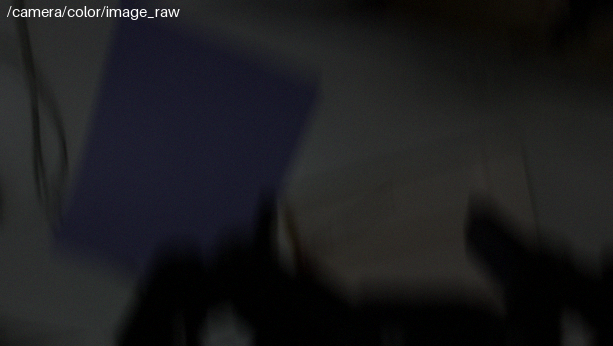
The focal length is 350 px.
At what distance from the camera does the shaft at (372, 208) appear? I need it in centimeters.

43.9 cm

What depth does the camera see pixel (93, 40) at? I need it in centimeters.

42.5 cm

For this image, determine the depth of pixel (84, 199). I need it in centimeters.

46.4 cm

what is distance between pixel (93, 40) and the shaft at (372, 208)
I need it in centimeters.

39.8 cm

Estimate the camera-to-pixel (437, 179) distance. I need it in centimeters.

42.8 cm

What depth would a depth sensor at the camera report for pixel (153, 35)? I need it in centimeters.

41.9 cm

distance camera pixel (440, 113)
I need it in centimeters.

41.5 cm

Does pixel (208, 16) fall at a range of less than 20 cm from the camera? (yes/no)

no

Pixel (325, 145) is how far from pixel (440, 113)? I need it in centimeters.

13.9 cm

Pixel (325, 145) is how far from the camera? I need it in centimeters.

43.1 cm

